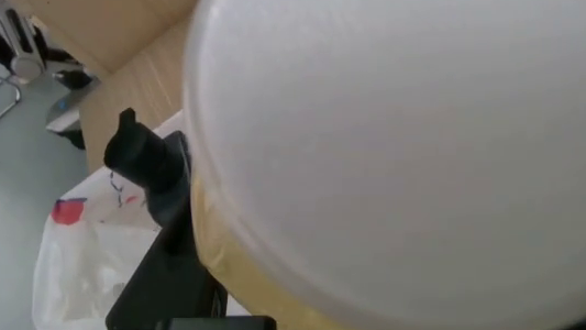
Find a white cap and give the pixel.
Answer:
[419, 141]

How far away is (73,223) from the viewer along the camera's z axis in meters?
0.265

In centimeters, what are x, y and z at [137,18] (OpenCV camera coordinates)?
(-22.4, -21.2, 51.7)

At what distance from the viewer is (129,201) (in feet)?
0.952

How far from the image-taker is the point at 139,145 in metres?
0.198

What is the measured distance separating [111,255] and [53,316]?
6.2 centimetres

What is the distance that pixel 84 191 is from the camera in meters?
0.273

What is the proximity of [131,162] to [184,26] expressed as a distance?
0.396 m

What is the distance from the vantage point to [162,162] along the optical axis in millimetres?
209

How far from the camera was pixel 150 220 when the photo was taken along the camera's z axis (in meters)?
0.307

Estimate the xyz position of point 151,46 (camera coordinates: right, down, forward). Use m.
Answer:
(-0.213, -0.178, 0.538)

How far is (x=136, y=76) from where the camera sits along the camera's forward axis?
0.506 m

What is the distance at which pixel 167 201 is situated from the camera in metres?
0.213
